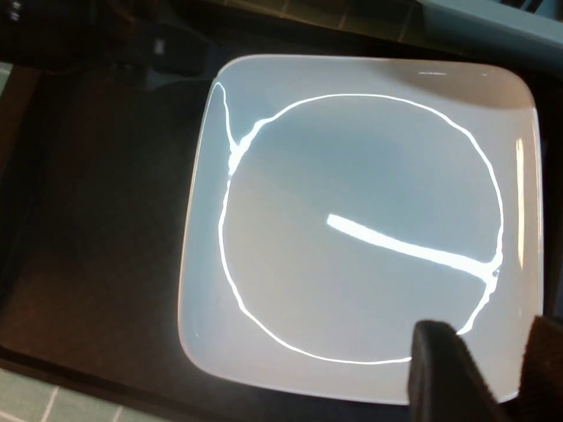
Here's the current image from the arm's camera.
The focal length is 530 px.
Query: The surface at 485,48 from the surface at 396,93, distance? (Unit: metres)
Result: Straight line: 0.07 metres.
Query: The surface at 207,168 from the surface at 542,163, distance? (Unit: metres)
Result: Straight line: 0.24 metres.
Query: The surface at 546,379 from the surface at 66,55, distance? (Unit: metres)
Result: Straight line: 0.27 metres.
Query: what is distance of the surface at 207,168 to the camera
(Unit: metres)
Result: The camera is 0.38 metres from the surface at 207,168.
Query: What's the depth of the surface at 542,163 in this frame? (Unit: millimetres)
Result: That's 385 millimetres.
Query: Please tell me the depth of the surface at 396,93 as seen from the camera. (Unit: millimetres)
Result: The depth is 397 millimetres.
